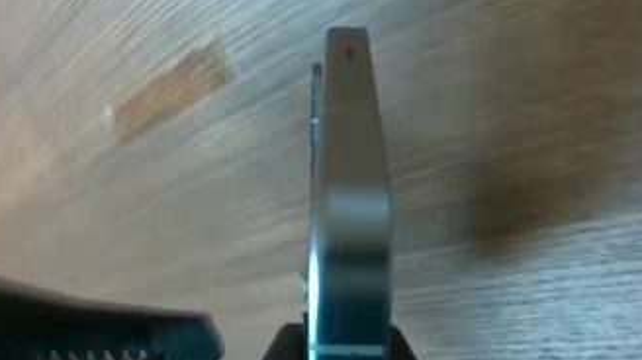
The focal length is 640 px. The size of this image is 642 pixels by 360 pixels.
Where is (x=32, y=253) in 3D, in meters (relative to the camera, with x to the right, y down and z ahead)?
(-0.174, 0.044, 0.396)

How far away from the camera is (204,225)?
269 millimetres

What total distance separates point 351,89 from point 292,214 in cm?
14.3

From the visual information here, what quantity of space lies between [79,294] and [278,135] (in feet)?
0.725

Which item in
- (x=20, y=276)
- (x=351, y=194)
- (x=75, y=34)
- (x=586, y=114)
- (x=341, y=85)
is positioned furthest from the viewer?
(x=20, y=276)

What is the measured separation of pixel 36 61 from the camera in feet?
0.972

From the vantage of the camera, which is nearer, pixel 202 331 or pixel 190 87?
pixel 202 331

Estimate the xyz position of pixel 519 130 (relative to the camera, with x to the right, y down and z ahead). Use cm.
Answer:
(5.1, -1.3, 16.1)

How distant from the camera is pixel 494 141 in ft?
0.549

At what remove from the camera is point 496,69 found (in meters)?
0.157

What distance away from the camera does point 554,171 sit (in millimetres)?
161

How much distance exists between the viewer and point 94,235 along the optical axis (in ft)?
1.097

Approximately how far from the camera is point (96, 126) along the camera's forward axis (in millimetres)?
286

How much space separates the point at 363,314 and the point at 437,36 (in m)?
0.111

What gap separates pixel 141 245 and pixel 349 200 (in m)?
0.257

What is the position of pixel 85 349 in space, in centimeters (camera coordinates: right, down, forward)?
(-5.9, 4.2, 16.7)

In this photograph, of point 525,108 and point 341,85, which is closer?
point 341,85

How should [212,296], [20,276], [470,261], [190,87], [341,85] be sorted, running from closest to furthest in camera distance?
[341,85] < [470,261] < [190,87] < [212,296] < [20,276]

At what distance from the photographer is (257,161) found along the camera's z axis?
0.230 metres

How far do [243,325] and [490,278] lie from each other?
0.131 metres

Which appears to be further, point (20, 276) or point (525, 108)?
point (20, 276)

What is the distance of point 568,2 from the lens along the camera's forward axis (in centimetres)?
13.9

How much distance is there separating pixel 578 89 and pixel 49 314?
140 millimetres
